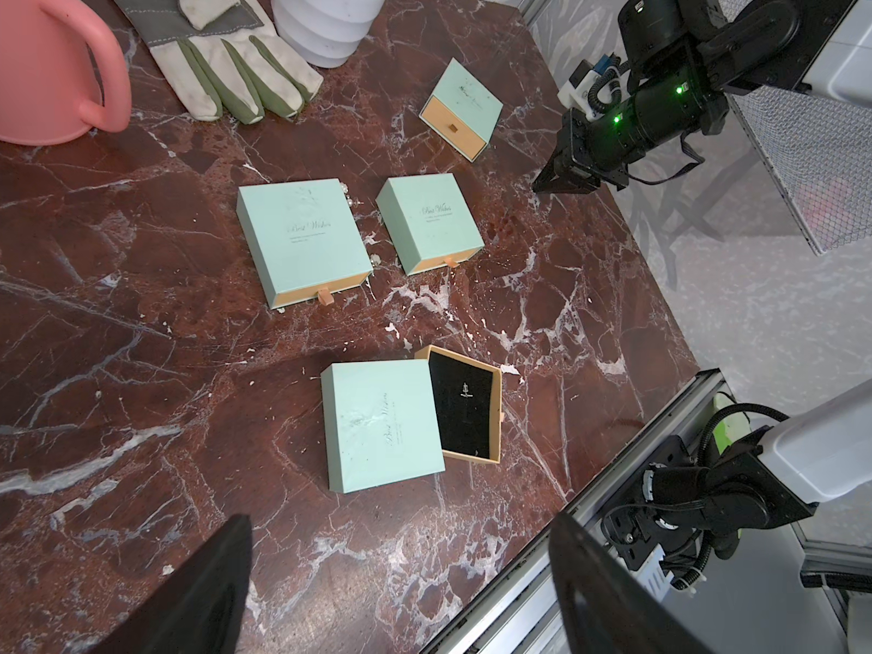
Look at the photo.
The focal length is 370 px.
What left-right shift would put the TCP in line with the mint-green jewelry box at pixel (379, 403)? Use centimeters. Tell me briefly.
About 1.8cm to the left, I think.
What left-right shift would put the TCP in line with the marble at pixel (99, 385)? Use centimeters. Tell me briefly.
About 20.8cm to the left, I think.
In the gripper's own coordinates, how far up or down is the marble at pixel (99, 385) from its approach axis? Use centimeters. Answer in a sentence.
Move the gripper 6.0cm down.
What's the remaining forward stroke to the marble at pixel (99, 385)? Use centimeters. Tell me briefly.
14.7cm from the fingertips.
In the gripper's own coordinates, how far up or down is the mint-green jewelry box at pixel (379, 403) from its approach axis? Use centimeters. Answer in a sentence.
Go 10.2cm down.
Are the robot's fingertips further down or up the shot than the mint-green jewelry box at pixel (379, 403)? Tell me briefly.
In the shot, the robot's fingertips appear further down.
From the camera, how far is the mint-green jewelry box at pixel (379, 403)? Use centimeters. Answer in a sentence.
Its depth is about 30.3cm.
